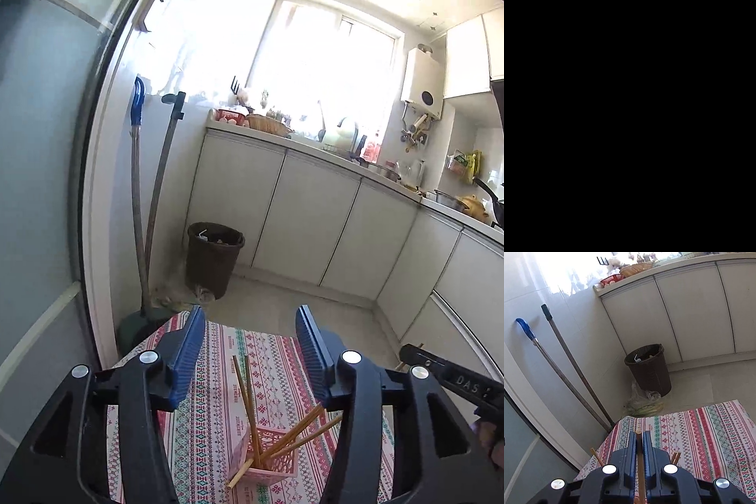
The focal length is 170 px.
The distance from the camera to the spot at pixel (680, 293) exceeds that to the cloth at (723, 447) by 56.2 centimetres.
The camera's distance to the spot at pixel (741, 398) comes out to 77.3 centimetres.
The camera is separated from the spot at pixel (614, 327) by 118.9 centimetres.
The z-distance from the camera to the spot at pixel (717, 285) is 79.7 centimetres.
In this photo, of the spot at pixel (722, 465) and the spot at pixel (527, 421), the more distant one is the spot at pixel (527, 421).
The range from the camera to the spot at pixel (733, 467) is 29.2 centimetres.
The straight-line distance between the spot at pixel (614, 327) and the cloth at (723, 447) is 106.6 centimetres.
